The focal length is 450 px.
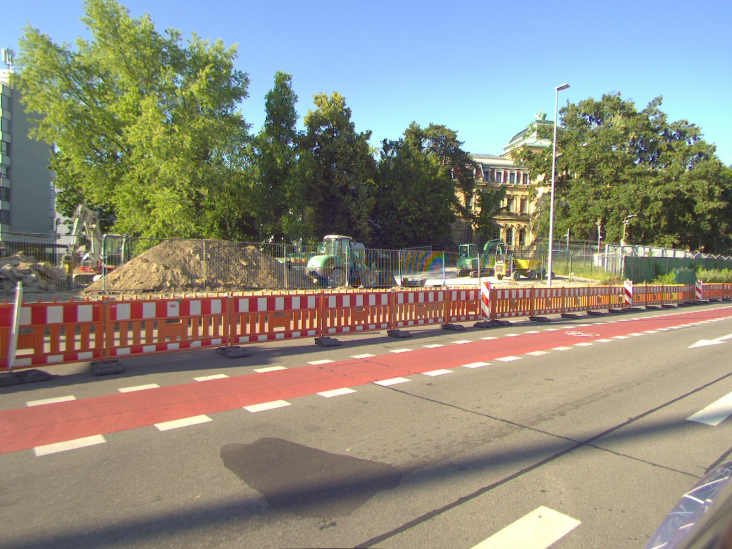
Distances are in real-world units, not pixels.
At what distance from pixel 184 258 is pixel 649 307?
2072cm

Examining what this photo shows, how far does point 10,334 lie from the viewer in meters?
8.64

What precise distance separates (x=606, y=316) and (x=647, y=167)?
46.7 meters

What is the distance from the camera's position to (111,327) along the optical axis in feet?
32.7

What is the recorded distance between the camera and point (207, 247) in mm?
19147

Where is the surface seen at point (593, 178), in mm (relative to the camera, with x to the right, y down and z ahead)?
(27602, -11261, 57393)

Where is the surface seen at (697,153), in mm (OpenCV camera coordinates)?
(35821, -12591, 51876)

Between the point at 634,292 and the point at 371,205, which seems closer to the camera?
the point at 634,292

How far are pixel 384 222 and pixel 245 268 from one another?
1105 inches

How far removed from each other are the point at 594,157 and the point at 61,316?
6373cm

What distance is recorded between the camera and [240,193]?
190 ft

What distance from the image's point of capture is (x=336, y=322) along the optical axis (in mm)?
12271

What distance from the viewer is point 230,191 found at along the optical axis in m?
64.4

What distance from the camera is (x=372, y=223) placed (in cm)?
4870

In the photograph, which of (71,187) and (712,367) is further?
(71,187)

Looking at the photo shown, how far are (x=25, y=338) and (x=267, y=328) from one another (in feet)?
15.9

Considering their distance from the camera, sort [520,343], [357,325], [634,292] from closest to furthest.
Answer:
[520,343] → [357,325] → [634,292]

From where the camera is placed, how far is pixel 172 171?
1162 inches

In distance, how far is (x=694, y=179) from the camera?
52.2 metres

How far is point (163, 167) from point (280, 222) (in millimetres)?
13068

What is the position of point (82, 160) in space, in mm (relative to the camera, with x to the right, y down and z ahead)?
(-27145, -10469, 41523)

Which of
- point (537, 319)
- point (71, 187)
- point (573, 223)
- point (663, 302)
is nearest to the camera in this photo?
point (537, 319)

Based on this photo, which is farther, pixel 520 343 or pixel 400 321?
pixel 400 321
